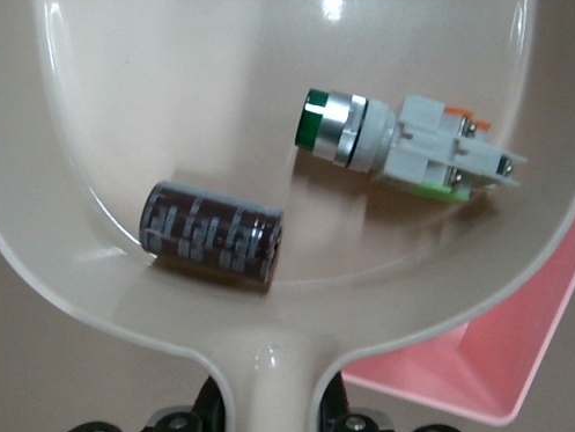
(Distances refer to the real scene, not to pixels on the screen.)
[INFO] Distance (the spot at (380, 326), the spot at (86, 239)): 0.124 m.
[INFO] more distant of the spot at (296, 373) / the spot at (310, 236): The spot at (310, 236).
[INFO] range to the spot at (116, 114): 0.208 m.
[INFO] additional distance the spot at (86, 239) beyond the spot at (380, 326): 0.037 m.
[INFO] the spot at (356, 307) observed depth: 0.171 m.
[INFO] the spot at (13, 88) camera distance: 0.189 m.
